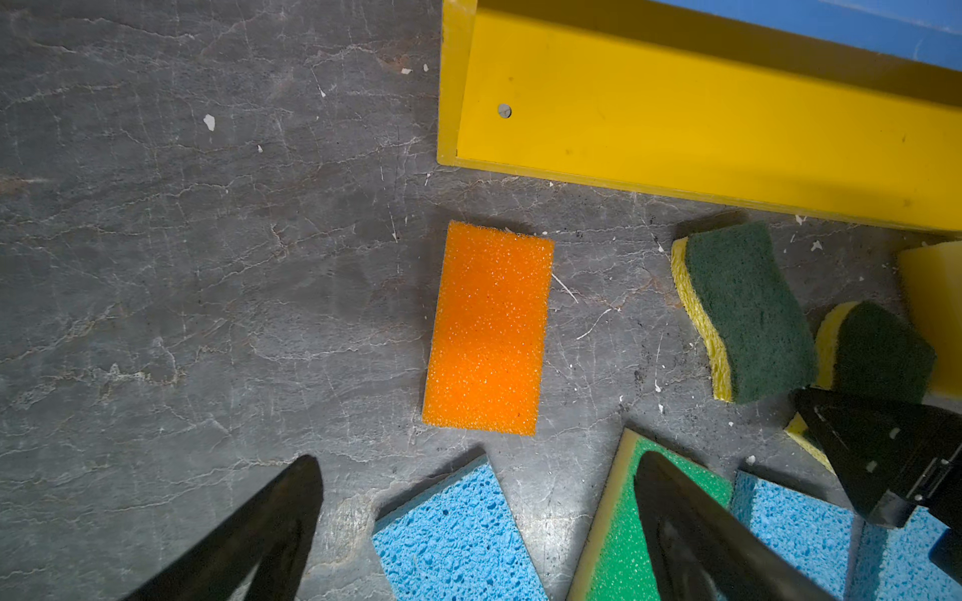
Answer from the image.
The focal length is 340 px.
Question: What's the horizontal offset of the orange sponge located at 488,328 from the tool tip in this view in millimeters?
Answer: Something like 5 mm to the right.

Question: How far does the arm still need to advance before the fingertips are even with the orange sponge located at 488,328 in millimeters?
Answer: 109 mm along the approach axis.

